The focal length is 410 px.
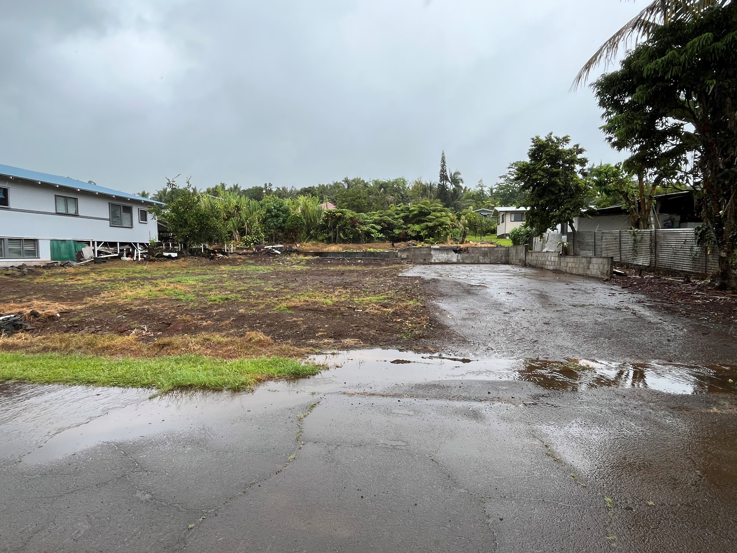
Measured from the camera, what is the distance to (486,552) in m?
2.03

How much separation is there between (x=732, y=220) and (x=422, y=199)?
32061 millimetres

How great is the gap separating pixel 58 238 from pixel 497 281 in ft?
73.8

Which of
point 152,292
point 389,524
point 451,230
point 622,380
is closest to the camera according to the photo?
point 389,524

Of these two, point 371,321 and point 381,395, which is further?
point 371,321

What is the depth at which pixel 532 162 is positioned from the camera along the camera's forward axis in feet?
66.6

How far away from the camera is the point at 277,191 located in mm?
63438

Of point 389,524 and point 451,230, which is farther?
point 451,230

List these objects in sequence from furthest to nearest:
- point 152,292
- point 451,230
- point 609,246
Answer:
1. point 451,230
2. point 609,246
3. point 152,292

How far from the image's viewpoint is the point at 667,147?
11.7 metres

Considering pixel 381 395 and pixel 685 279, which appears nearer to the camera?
pixel 381 395

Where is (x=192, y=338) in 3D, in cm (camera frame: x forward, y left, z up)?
(628, 274, -97)

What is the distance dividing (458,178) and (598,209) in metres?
38.0

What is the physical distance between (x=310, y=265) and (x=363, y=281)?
377 inches

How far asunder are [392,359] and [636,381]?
288 centimetres

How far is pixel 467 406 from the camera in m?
3.87

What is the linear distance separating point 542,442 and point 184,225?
2567cm

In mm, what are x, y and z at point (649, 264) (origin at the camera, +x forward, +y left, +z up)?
(15195, -10531, 463)

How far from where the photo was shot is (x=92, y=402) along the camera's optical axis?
400 centimetres

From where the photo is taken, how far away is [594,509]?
2350 millimetres

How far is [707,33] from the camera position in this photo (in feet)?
29.7

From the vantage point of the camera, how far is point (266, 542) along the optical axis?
2094 millimetres

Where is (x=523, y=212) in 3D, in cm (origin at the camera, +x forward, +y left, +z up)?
(3044, -1165, 481)
